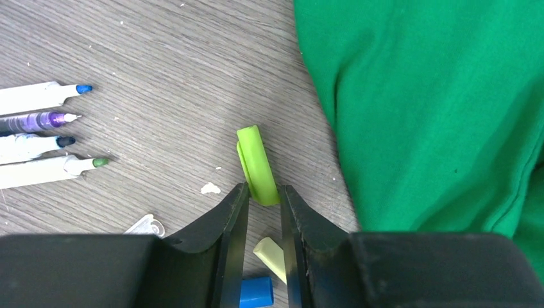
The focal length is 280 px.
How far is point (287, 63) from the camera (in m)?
0.140
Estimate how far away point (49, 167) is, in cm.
14.8
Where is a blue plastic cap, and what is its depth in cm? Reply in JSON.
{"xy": [257, 292], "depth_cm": 14.9}
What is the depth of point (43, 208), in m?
0.159
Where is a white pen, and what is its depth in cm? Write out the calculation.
Pixel: (44, 95)
Edges: (43, 82), (47, 108)
Size in the image = √((47 - 43)² + (108 - 82)²) = 26 px
Physical size ≈ 1.3 cm
Distance from the camera = focal length · physical size / size in the image = 280 · 1.3 / 26 = 14.0 cm
